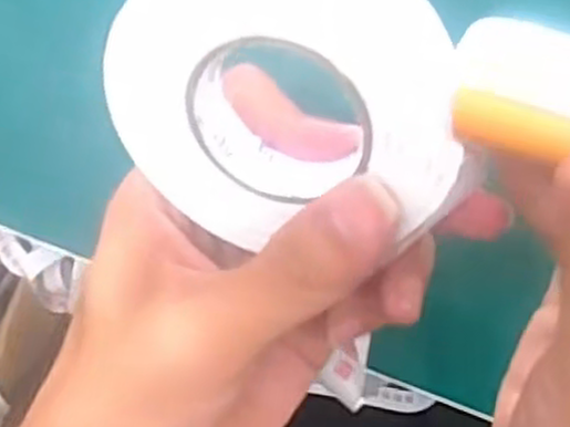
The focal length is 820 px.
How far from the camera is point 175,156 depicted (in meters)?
0.201

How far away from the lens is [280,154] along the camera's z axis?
0.689ft

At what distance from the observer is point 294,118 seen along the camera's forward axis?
0.686 feet

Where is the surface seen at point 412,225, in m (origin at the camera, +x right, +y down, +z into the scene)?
(0.030, 0.003, 0.188)

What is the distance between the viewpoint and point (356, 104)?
177 mm

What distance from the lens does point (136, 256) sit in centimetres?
21.3

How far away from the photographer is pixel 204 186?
0.671ft

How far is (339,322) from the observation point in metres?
0.225

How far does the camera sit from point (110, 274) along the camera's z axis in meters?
0.212

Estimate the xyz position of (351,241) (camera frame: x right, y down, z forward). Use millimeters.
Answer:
(16, 6, 186)

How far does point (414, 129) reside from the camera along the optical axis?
17.7 centimetres
